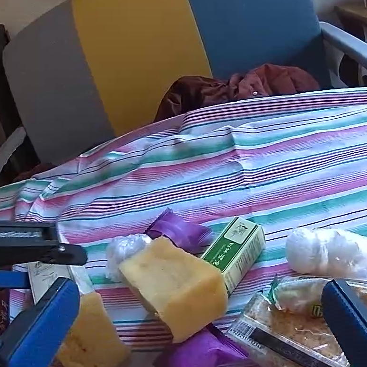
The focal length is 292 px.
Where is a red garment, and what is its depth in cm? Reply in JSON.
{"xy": [239, 85], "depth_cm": 53.2}
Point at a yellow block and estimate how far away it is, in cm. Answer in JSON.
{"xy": [175, 283], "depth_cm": 20.0}
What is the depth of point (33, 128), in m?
0.983
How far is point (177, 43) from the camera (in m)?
0.795
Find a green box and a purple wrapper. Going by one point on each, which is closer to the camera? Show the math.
Green box: pixel (234, 247), depth: about 24.6 cm
Purple wrapper: pixel (196, 359), depth: about 17.6 cm
Compare the depths: 17.6 < 24.6
Closer: purple wrapper
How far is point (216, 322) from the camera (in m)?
0.228
